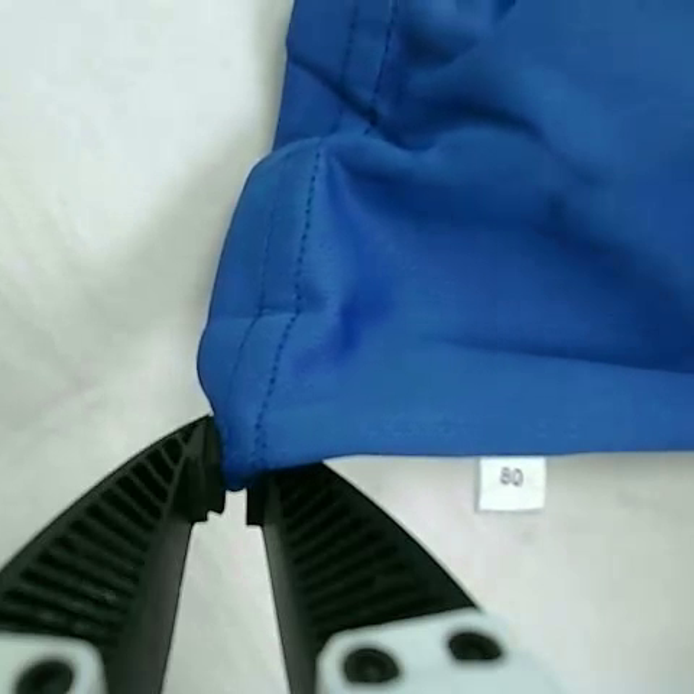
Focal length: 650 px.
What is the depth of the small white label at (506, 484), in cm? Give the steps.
Physical span ≈ 1.8 cm
Edges: (477, 484), (545, 484)
Span in the image = 545 - 477 = 68 px
Distance = focal length * physical span / span in the image = 650 * 1.8 / 68 = 17.2 cm
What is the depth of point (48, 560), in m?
0.089
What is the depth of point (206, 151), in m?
0.154
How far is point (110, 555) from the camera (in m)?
0.091
